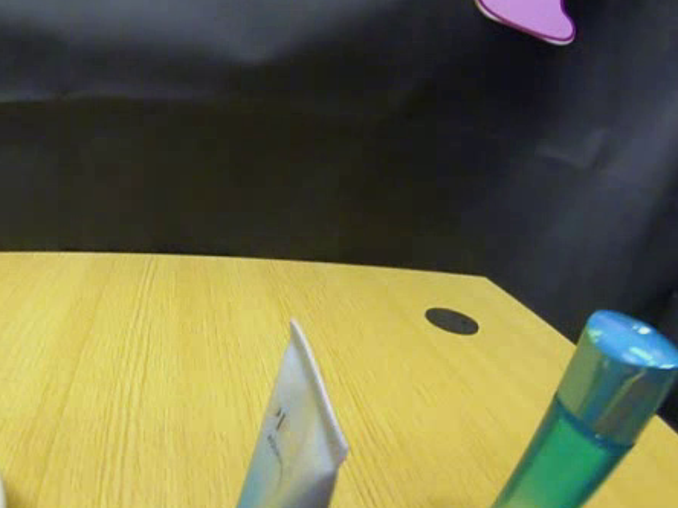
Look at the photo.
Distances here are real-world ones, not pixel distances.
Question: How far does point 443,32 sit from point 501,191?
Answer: 220 millimeters

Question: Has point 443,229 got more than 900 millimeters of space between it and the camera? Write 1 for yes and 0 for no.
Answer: 0

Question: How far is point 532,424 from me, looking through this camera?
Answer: 301 millimeters

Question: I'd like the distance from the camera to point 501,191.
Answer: 561 millimeters

